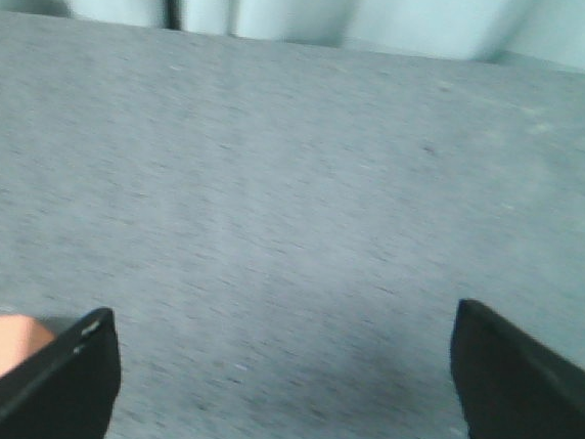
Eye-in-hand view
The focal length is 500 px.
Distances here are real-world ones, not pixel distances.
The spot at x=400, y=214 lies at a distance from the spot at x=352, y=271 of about 67 millimeters.
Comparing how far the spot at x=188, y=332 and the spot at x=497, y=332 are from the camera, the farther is the spot at x=188, y=332.
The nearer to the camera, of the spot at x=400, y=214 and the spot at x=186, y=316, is the spot at x=186, y=316.
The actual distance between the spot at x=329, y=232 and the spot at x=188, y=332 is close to 128 millimeters.
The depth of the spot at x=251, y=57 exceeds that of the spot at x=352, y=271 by 87 millimeters.
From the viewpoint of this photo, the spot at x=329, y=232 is 388 millimeters away.
